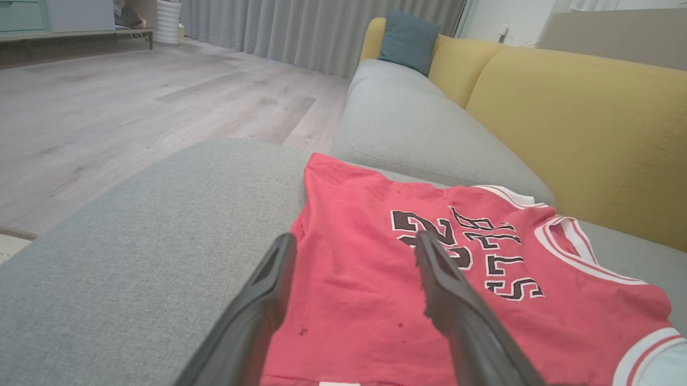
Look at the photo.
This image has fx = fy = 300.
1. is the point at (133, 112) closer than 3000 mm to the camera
Yes.
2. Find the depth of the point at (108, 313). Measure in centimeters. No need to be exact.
Maybe 20 cm.
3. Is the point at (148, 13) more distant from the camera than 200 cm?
Yes.
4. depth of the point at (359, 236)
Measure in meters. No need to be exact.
0.30 m from the camera.
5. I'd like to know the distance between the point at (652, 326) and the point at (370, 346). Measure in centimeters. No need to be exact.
About 30 cm.
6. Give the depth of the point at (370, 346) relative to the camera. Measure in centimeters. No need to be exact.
Roughly 21 cm.
